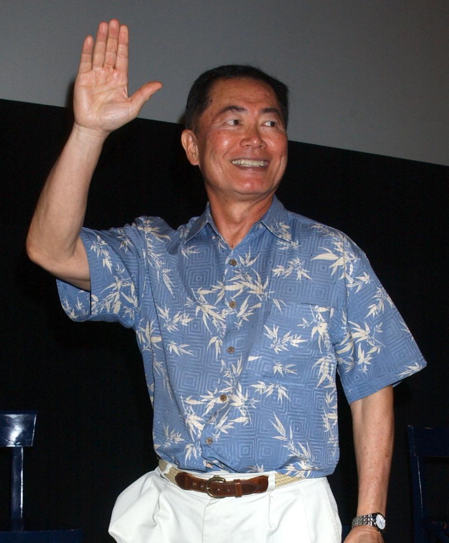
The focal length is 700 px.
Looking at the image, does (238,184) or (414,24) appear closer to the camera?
(238,184)

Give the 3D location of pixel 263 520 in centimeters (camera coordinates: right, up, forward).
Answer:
(8, -48, 136)

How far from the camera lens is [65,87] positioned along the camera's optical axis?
2.34m

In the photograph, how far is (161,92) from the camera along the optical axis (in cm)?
250

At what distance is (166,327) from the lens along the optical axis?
1540 millimetres

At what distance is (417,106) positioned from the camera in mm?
2965

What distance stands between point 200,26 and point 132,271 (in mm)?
1298

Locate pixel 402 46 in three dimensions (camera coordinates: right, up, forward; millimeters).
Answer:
(750, 948, 2945)

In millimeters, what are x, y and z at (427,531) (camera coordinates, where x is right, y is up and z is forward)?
(648, -829, 2232)

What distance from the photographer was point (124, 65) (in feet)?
4.71

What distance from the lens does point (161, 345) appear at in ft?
5.08

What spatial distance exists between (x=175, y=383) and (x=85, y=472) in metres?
1.07

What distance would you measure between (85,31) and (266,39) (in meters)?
0.70

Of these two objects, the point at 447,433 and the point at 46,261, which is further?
the point at 447,433

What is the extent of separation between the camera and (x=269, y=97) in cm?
173

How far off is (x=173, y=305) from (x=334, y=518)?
0.56m

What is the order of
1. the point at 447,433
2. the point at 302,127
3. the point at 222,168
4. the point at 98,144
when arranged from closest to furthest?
the point at 98,144
the point at 222,168
the point at 447,433
the point at 302,127

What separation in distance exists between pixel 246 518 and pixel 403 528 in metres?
1.74

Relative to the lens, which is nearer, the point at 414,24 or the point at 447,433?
the point at 447,433

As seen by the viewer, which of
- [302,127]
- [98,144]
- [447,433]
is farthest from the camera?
[302,127]

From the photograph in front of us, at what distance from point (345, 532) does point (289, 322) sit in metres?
1.09

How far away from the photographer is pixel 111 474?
2402 mm

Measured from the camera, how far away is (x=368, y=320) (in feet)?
4.91
